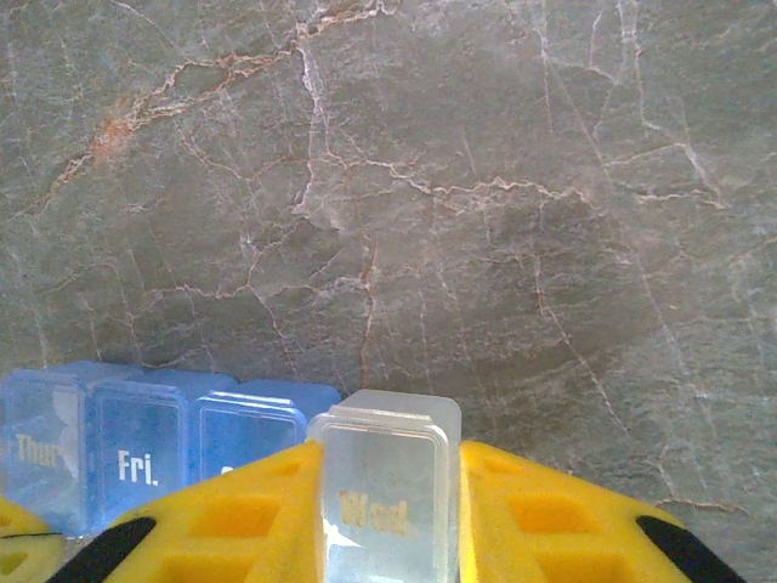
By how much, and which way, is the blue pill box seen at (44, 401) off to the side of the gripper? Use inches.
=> Should be 3.4 inches left.
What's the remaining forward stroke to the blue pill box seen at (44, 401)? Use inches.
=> 0.9 inches more.
